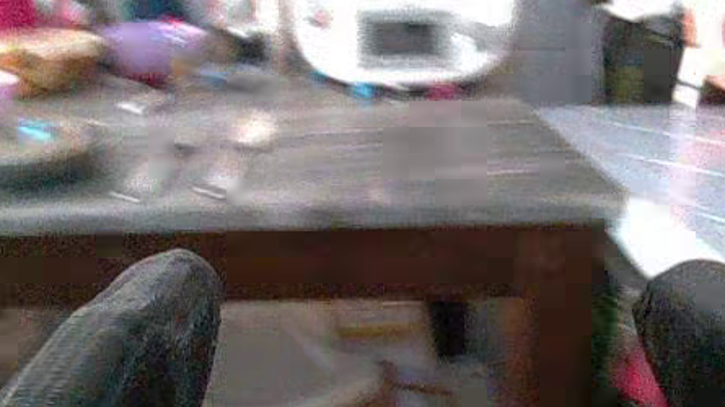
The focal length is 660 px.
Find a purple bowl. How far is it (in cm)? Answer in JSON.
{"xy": [142, 46], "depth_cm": 87.2}
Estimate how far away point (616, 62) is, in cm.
94.2
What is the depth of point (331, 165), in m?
0.543
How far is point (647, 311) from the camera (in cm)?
10.1
